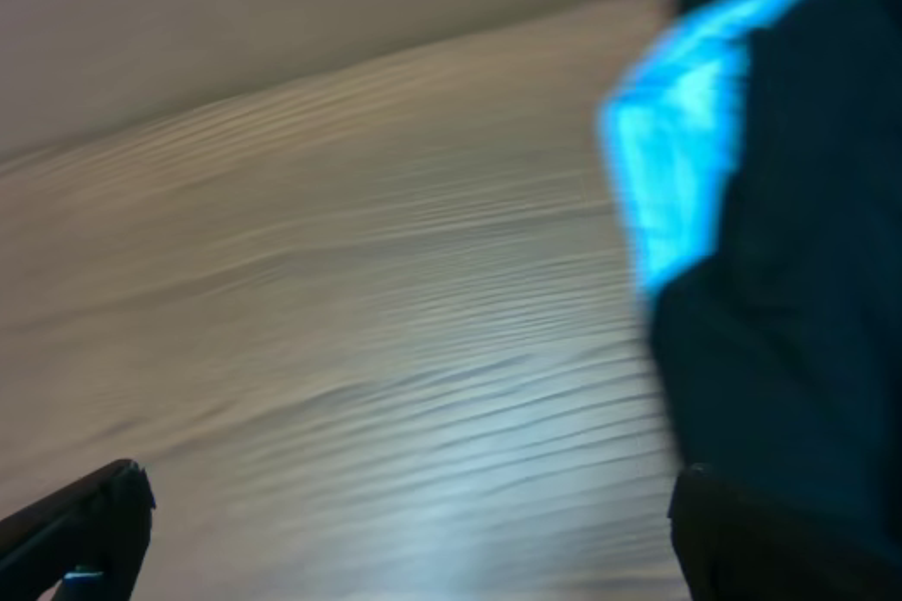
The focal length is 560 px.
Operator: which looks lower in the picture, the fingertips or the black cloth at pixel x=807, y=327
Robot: The fingertips are lower in the picture.
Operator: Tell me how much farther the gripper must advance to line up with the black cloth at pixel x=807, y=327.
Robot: Something like 6.8 in.
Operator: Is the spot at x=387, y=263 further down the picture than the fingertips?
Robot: No.
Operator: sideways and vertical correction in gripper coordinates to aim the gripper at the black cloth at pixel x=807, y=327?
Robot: It's 7.7 in right and 2.4 in down.
